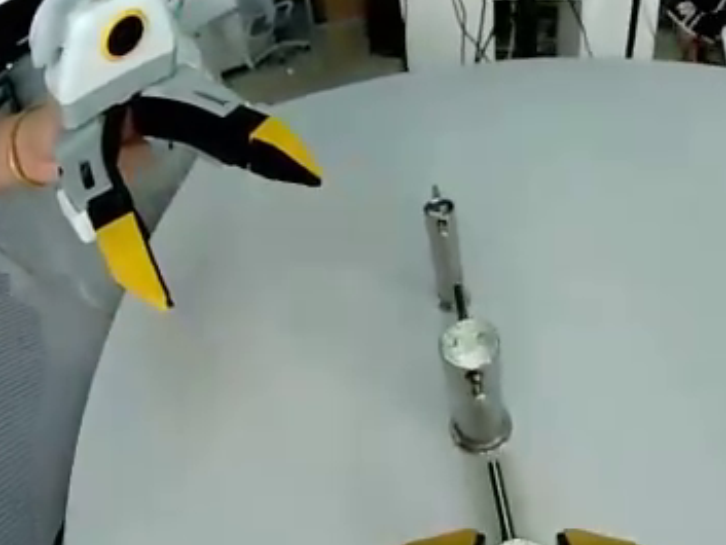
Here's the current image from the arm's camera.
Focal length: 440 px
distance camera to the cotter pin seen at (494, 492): 15 centimeters
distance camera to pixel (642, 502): 13 centimeters
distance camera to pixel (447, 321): 22 centimeters
